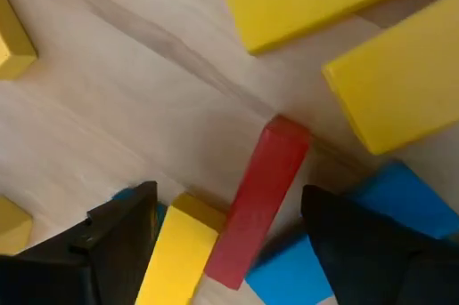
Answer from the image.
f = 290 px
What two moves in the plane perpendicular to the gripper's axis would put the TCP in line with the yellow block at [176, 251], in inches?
1.0 to the left and 1.2 down
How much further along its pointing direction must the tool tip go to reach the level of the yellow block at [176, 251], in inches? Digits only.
0.2
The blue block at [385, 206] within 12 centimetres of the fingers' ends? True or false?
true
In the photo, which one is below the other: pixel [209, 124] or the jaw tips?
the jaw tips
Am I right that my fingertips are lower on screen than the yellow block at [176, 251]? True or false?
false
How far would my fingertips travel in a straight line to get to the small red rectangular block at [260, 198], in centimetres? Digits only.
1.5
